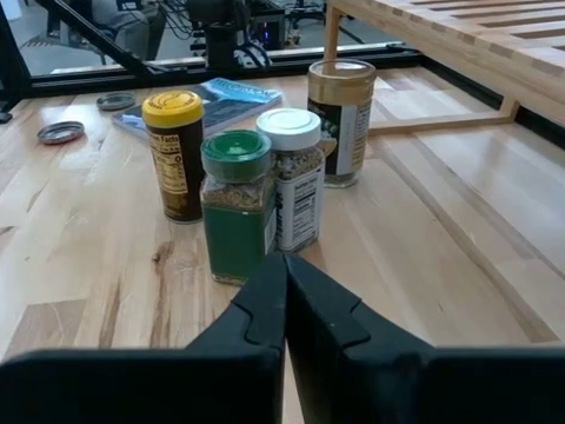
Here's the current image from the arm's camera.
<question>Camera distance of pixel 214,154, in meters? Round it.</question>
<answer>0.23 meters.</answer>
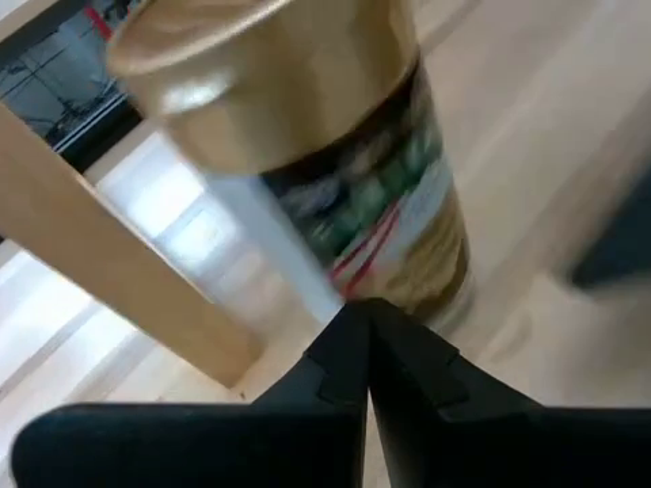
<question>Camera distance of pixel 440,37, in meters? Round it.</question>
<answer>0.26 meters.</answer>
